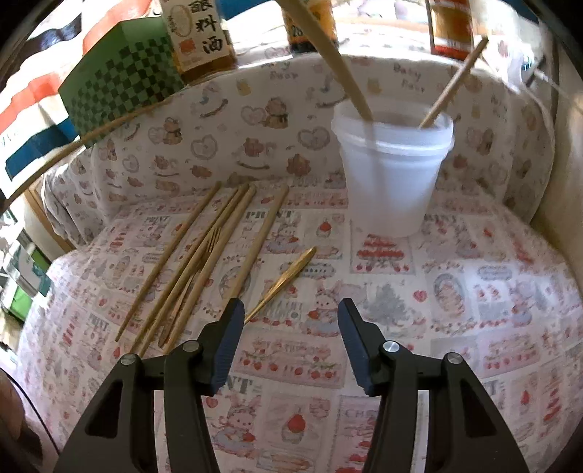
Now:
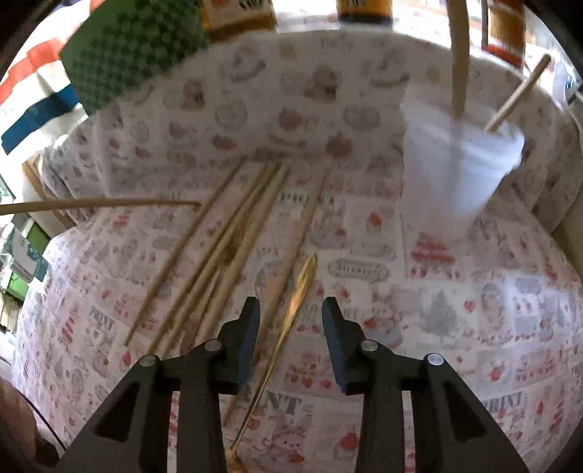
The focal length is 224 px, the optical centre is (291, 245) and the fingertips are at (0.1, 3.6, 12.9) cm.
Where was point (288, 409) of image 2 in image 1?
[241, 389]
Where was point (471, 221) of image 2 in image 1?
[419, 217]
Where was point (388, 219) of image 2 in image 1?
[338, 225]
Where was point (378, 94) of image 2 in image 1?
[323, 115]
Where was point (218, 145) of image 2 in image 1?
[197, 174]
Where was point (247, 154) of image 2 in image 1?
[221, 181]
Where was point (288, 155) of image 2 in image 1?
[256, 178]
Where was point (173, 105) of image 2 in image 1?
[157, 140]
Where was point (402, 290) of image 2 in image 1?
[347, 284]
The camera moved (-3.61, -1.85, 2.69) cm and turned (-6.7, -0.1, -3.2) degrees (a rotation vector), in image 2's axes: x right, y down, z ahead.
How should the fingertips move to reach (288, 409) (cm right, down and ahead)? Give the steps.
Match in image 1: (241, 389)
Lens distortion: too large to triangulate
Estimated depth ≈ 10.6 cm
Right of the camera ≈ -0.2 cm
Down from the camera ≈ 9.6 cm
Offset = (right, down, depth) - fingertips = (-0.2, 9.6, 10.6) - (0.1, 3.6, 12.9) = (-0.3, 6.0, -2.3) cm
Between the fingers? no
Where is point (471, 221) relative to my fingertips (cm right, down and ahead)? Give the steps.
Match in image 1: (419, 217)
Lens distortion: too large to triangulate
Estimated depth ≈ 13.6 cm
Right of the camera ≈ 14.5 cm
Down from the camera ≈ -2.0 cm
Offset = (right, down, depth) - fingertips = (14.5, -2.0, 13.6) - (0.1, 3.6, 12.9) = (14.4, -5.6, 0.7) cm
Between the fingers? no
